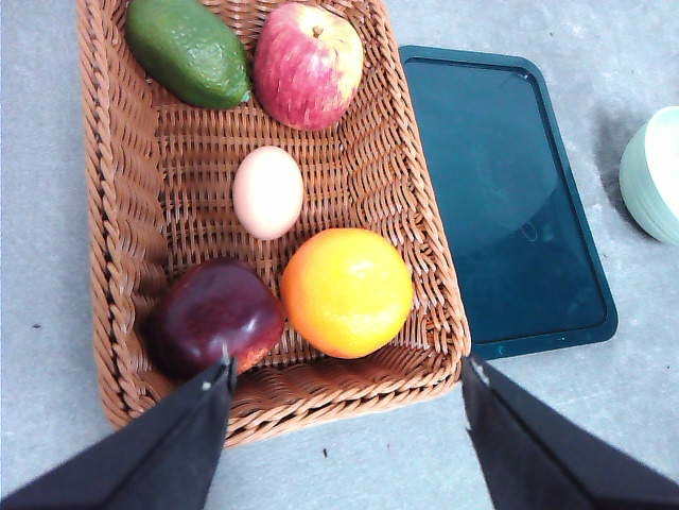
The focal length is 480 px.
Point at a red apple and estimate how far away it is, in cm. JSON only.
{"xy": [309, 64], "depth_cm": 29.2}
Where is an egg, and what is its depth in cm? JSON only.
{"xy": [267, 191], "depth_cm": 28.9}
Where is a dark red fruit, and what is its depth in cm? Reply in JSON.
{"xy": [213, 317], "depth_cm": 23.5}
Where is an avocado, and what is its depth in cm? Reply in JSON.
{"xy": [189, 51], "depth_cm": 28.8}
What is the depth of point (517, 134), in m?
0.44
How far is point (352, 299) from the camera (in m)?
0.26
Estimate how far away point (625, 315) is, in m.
0.42
